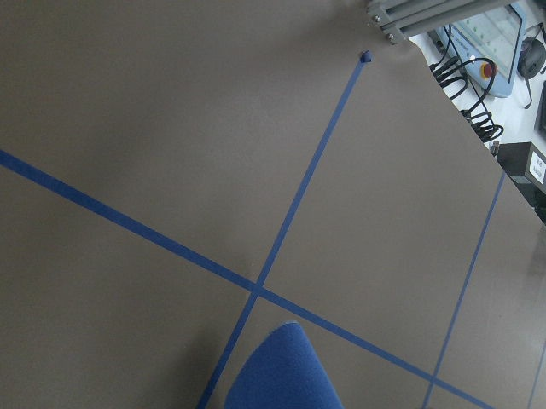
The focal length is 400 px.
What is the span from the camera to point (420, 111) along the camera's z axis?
1.916 feet

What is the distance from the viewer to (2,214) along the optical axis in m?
0.30

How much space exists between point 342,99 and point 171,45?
22.1 centimetres

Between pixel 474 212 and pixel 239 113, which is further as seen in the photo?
pixel 474 212

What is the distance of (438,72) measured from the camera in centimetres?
70.9

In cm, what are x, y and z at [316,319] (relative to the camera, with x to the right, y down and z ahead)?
(5.2, 13.8, 48.7)

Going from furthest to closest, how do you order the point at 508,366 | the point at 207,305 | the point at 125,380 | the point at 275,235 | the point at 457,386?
1. the point at 508,366
2. the point at 457,386
3. the point at 275,235
4. the point at 207,305
5. the point at 125,380

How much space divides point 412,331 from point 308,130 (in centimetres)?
35.5

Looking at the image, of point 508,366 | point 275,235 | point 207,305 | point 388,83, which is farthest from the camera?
point 508,366

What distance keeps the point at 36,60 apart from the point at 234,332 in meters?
0.31

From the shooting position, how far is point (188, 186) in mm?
383

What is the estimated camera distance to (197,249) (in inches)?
15.42

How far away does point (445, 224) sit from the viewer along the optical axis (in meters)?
0.64

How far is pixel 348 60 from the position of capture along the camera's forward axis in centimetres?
49.6

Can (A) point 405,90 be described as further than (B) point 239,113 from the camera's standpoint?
Yes

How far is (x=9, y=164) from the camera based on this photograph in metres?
0.30

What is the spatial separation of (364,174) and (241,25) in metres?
0.24

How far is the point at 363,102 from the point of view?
0.52m

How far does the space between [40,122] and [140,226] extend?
115 millimetres

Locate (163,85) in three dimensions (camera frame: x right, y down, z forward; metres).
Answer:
(-0.101, -0.111, 0.364)

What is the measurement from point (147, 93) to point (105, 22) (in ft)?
0.21

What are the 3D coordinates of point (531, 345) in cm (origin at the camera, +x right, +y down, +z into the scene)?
(55.6, 30.0, 85.2)

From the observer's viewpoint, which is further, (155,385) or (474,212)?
(474,212)
